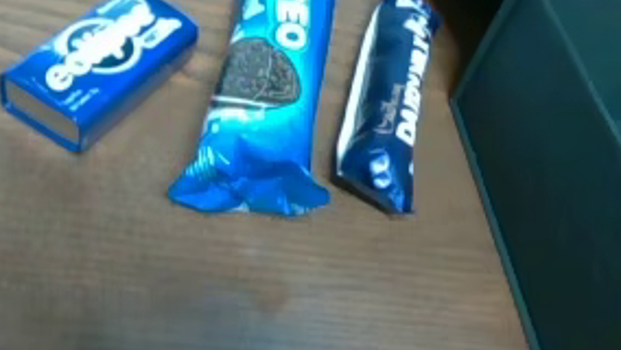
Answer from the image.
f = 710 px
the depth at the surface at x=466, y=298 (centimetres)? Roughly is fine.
28 centimetres.
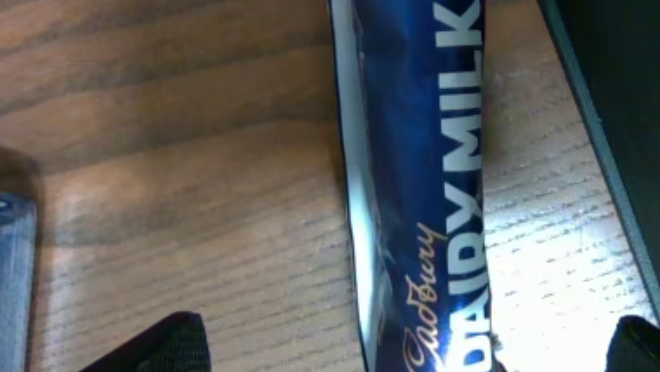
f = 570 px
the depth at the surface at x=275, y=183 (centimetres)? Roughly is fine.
14 centimetres.
